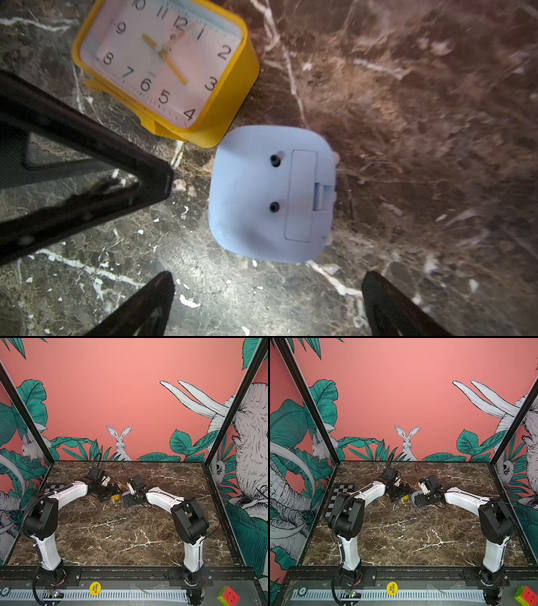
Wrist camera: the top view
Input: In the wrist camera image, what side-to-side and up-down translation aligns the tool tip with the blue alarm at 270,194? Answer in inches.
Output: Right 0.1 inches; up 0.7 inches.
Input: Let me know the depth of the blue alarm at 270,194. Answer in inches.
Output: About 5.0 inches.
